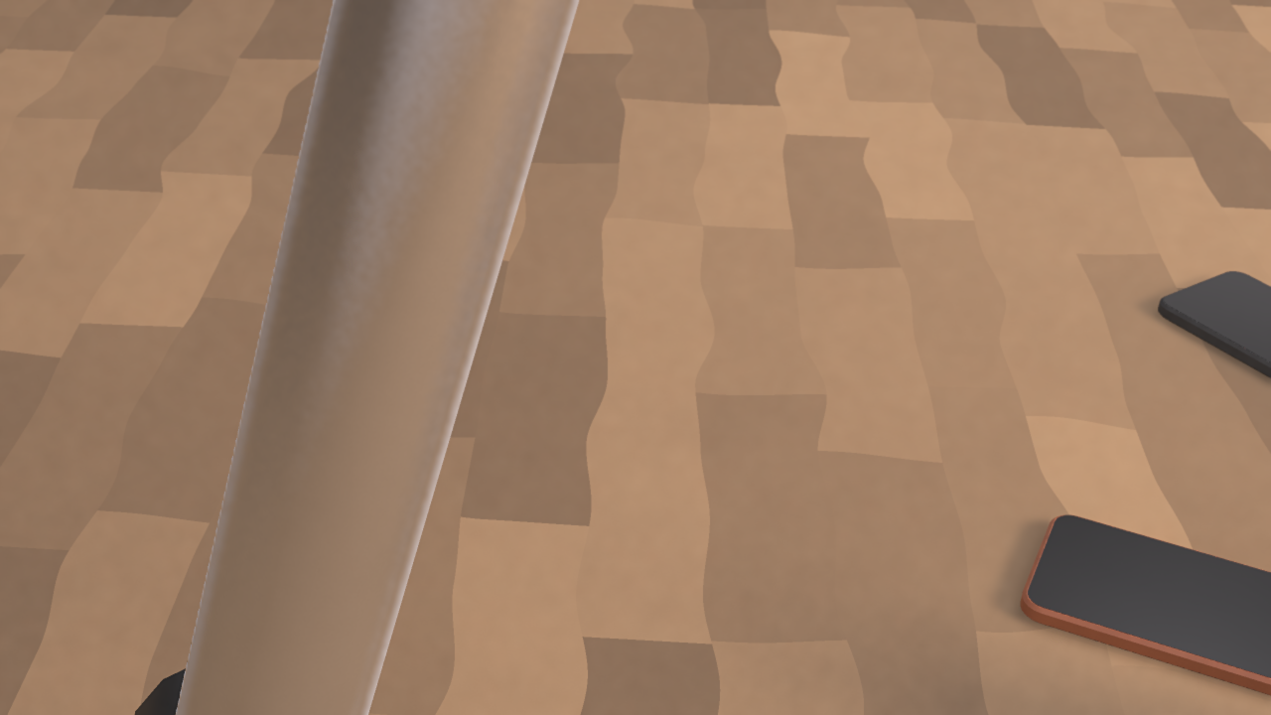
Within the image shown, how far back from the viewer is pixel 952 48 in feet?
4.035

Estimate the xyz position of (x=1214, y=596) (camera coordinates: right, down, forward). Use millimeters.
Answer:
(243, 100, 700)

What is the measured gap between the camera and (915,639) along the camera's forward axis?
68.1cm

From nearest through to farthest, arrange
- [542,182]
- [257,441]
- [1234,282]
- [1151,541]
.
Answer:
[257,441]
[1151,541]
[1234,282]
[542,182]

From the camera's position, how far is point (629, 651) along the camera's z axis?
66.6 cm

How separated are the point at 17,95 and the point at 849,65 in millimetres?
565

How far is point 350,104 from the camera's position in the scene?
315 mm

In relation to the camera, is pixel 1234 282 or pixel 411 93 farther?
pixel 1234 282

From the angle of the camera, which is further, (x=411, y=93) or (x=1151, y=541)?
(x=1151, y=541)

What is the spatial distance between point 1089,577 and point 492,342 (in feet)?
1.053

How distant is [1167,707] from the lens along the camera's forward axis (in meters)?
0.654

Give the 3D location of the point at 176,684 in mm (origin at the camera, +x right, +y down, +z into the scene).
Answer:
(-120, 85, 436)

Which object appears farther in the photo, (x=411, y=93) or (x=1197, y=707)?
(x=1197, y=707)

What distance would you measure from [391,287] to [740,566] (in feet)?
1.345

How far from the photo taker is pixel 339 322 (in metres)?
0.333

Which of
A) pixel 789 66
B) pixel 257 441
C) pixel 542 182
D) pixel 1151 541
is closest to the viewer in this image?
pixel 257 441

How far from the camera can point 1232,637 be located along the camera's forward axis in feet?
2.227

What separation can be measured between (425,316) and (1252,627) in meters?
0.473

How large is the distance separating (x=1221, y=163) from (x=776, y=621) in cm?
56.3

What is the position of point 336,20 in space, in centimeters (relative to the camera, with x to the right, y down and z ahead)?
(-5.6, -6.4, 31.5)

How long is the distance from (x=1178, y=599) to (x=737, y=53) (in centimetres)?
61.6

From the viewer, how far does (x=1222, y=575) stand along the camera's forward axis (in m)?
0.712

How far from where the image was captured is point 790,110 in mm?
1120
